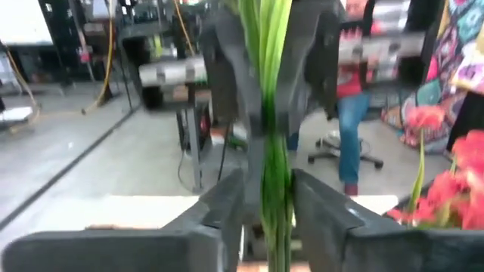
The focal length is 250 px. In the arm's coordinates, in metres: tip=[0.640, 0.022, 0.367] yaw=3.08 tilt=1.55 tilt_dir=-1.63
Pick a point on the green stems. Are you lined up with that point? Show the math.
Green stems: at (273, 181)
Going straight down, the gripper lands at: (267, 181)
Offset right in the picture ≈ 0.001 m
Offset up in the picture ≈ -0.006 m
Picture right, in the arm's axes = (cos(yaw), sin(yaw)) = (cos(3.08), sin(3.08)) = (-0.998, 0.062)
Picture up, in the arm's axes = (-sin(yaw), cos(yaw)) = (-0.062, -0.998)
Move = offset right · picture right + offset up · picture up = 0.001 · (-0.998, 0.062) + (-0.006) · (-0.062, -0.998) = (-0.001, 0.006) m
Goal = tip + move = (0.640, 0.022) + (-0.001, 0.006) = (0.639, 0.028) m
Length of the move = √((-0.001)² + 0.006²) = 0.006 m
Lined up (within 0.02 m)? 0.006 < 0.02, so yes
